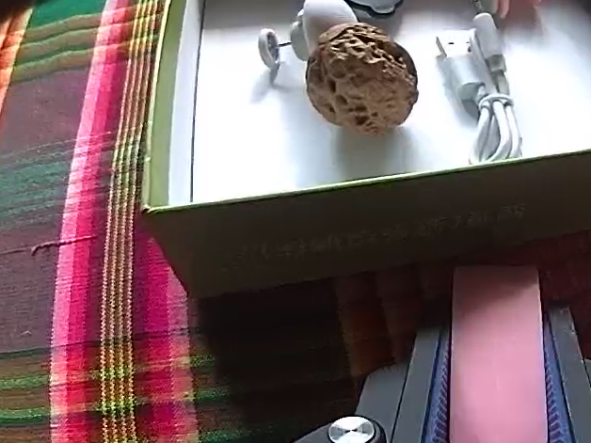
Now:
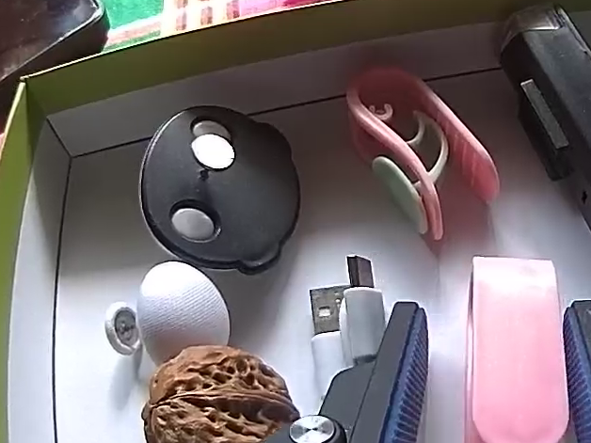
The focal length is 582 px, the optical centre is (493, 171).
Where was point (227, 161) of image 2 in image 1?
out of view
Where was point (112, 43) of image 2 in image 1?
out of view
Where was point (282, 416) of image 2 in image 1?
[410, 71]
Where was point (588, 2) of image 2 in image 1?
out of view
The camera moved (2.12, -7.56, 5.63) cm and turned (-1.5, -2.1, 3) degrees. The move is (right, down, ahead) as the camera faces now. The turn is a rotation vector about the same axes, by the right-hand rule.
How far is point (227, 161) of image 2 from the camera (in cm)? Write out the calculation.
Match in image 1: out of view, so can't triangulate
Estimated depth ≈ 12.4 cm
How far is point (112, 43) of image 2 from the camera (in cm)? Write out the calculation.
Match in image 1: out of view, so can't triangulate
Estimated depth ≈ 18.0 cm
